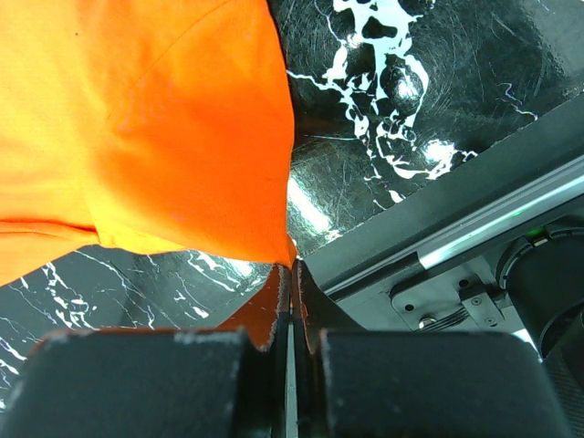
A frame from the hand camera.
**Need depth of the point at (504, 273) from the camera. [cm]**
~22 centimeters.

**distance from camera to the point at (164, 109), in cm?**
~21 centimeters.

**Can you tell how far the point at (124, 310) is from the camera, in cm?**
~32 centimeters.

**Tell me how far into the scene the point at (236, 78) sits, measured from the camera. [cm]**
~20 centimeters.

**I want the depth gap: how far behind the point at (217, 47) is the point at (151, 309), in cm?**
~12 centimeters.

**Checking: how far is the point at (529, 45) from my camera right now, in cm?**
~18 centimeters.

